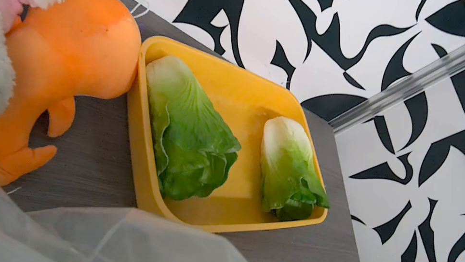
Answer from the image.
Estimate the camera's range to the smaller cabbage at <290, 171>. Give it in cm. Looks like 50.3 centimeters.
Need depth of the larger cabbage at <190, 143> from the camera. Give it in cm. I'd estimate 34.1 centimeters.
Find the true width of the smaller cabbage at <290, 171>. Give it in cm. Around 9.6 centimeters across.
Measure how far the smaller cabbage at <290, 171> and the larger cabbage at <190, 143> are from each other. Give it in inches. I'd say 8.2 inches.
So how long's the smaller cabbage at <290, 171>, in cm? It comes to about 16.9 centimeters.
